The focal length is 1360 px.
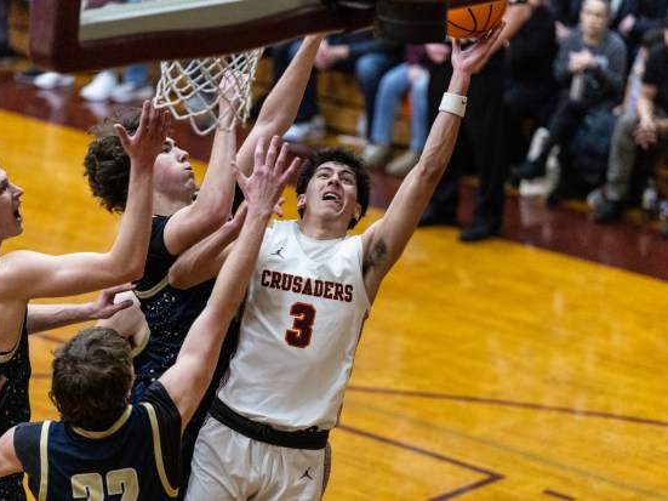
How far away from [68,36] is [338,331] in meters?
1.78

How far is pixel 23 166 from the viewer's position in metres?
12.5

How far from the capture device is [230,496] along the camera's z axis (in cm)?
484

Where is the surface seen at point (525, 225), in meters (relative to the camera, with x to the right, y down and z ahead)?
(1.70, -0.23, 12.03)

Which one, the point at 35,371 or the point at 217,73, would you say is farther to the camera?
the point at 35,371

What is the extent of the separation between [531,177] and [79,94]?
19.0ft

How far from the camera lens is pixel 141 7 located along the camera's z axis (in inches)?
145

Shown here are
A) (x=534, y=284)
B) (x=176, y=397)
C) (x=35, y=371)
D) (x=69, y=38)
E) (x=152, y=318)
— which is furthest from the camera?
(x=534, y=284)

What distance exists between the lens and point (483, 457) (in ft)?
25.1

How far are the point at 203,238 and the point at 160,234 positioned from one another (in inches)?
6.5

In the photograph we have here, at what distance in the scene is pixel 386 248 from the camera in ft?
16.4

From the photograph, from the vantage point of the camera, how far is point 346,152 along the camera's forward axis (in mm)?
5251

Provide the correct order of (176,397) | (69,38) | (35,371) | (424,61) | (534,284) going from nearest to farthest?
(69,38)
(176,397)
(35,371)
(534,284)
(424,61)

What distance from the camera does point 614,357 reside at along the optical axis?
9.29m

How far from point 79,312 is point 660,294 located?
6.44 meters

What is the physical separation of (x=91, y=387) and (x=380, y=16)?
138 centimetres

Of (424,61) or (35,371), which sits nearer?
(35,371)

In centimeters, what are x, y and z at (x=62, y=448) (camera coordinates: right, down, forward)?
(-82, 60, 410)

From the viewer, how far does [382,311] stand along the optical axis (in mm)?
9847

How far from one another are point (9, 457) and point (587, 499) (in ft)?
12.7

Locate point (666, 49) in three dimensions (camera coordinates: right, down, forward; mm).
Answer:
(2901, -1757, 11858)

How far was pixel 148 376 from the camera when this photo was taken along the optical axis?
16.7 ft

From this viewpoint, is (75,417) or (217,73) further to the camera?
(217,73)
